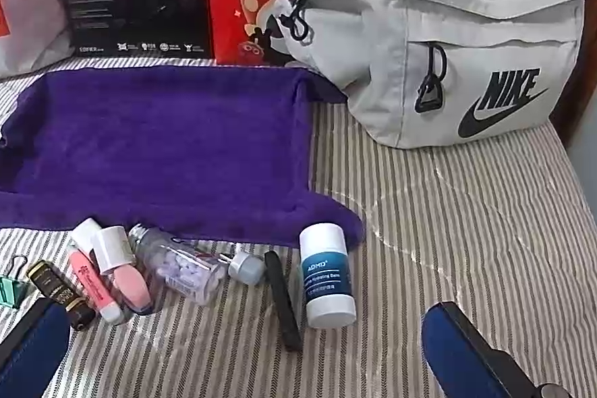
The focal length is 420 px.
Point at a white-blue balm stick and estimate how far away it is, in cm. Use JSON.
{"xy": [325, 274], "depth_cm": 29.1}
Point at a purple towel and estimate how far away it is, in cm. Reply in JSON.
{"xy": [157, 143], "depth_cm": 43.2}
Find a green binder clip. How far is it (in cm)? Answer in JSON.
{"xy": [1, 282], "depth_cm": 30.9}
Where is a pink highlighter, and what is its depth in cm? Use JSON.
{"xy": [94, 282], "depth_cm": 31.5}
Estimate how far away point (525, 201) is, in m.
0.368
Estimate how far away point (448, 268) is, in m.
0.323
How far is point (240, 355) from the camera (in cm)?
28.5
